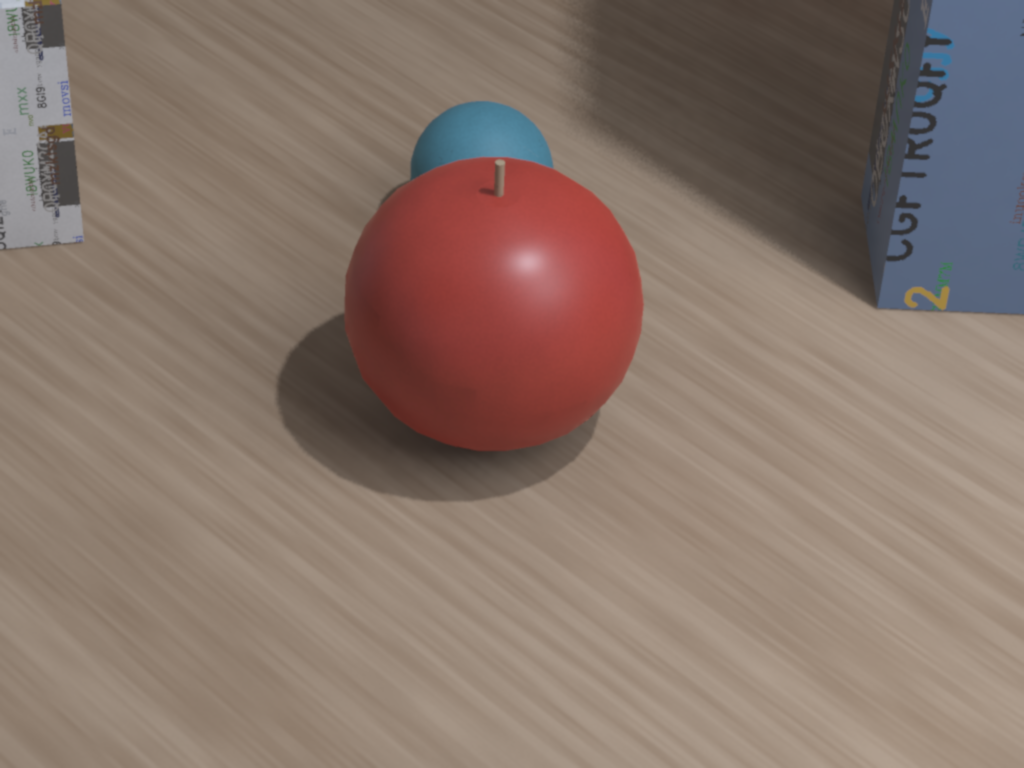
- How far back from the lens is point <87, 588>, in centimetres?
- 63.3 cm
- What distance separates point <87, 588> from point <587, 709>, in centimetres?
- 13.2 cm
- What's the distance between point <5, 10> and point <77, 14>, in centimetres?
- 15.1 cm
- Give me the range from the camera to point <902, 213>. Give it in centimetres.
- 70.5 cm
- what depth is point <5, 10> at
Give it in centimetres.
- 68.0 cm
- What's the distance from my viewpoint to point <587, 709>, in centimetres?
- 60.9 cm
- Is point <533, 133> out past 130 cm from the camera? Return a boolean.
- false
